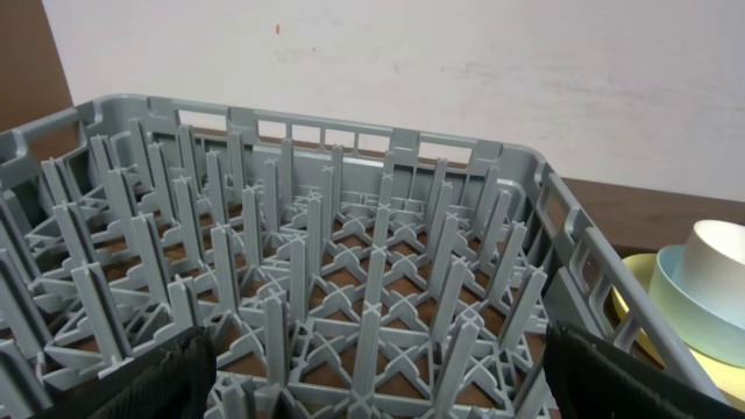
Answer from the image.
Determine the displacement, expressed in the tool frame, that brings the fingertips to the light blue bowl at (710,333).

right 26.7 centimeters / down 14.7 centimeters / forward 15.5 centimeters

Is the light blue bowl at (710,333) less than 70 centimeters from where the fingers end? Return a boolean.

true

